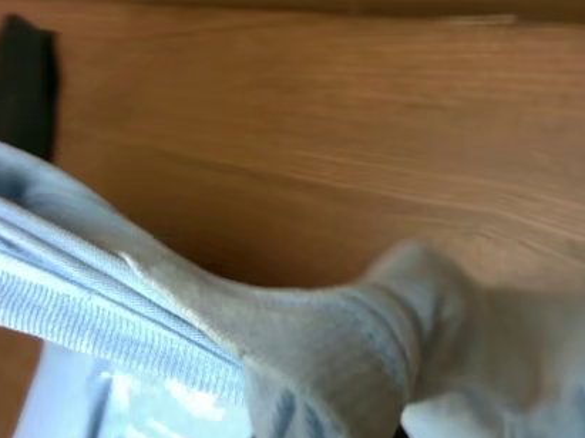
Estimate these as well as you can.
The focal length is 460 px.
Prompt: Would you say the spot at (551,401) sits under 20 centimetres away from the camera?
Response: no

Prompt: Would you say the spot at (303,248) sits under 67 centimetres away from the camera?
Response: yes

Prompt: Would you say the spot at (328,211) sits under 20 centimetres away from the camera?
Response: no

Prompt: Would you say the spot at (143,94) sits under 100 centimetres away from the camera?
Response: yes

Prompt: Would you say the spot at (262,47) sits under 20 centimetres away from the camera?
Response: no

Prompt: Would you say the spot at (386,26) sits under 70 centimetres away from the camera?
Response: yes

Prompt: The spot at (533,174) is how far from the spot at (262,47)? Don't use digits.
Response: twenty-seven centimetres

Prompt: Based on this photo, what's the distance between the spot at (143,94) and the spot at (386,26)? Don't use digits.
Response: twenty-seven centimetres

